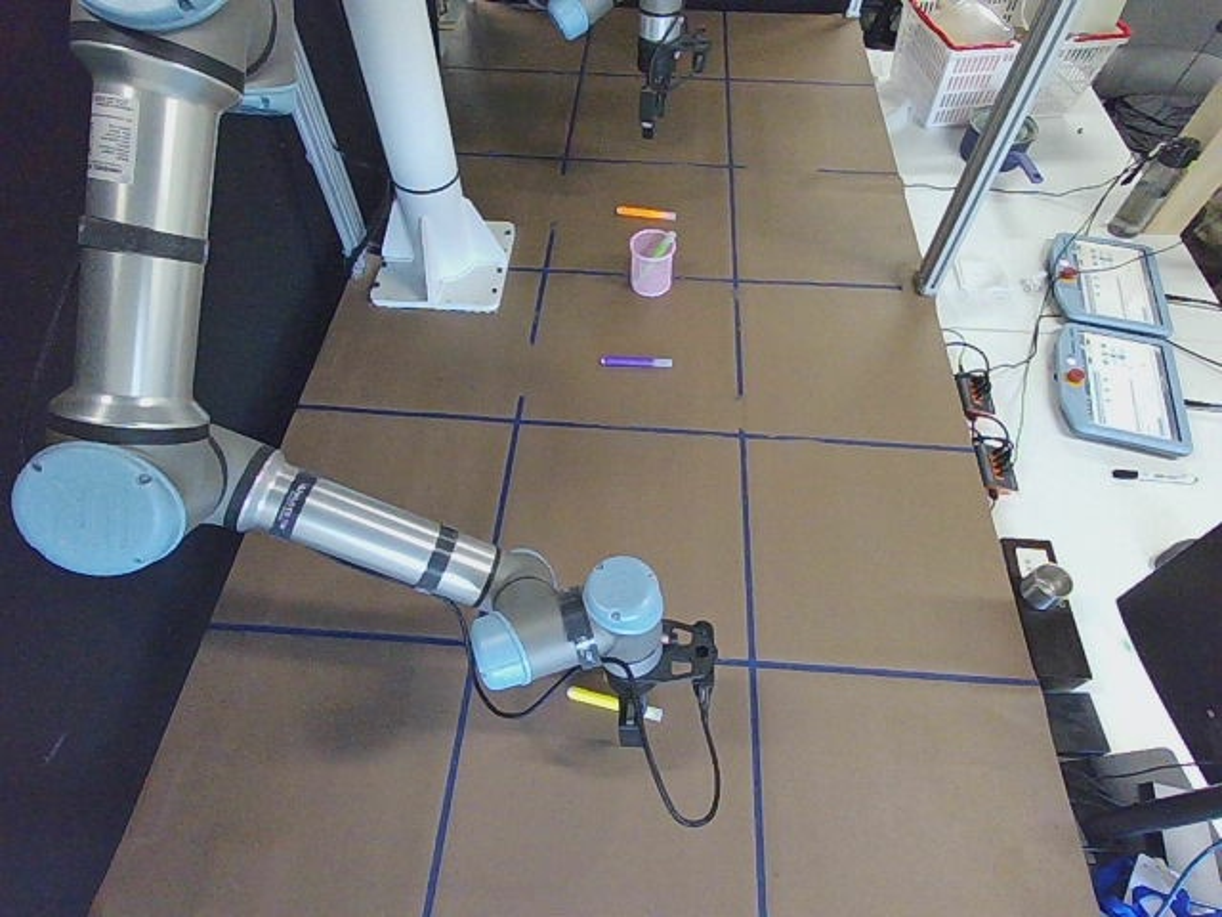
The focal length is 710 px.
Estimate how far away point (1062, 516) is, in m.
1.263
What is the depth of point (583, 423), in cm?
125.2
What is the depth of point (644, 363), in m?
1.326
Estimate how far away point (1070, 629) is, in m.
1.080
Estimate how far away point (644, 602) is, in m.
0.679
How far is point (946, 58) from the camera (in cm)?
182.3
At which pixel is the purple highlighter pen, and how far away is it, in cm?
(642, 362), 132.7 cm
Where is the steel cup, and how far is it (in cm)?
(1045, 585), 108.2 cm
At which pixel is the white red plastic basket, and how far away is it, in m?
(951, 62), 1.817 m
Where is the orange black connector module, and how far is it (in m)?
(974, 388), 1.385 m
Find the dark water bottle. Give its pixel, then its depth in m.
(1169, 157), 1.582 m
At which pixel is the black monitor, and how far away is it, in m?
(1173, 616), 0.911 m
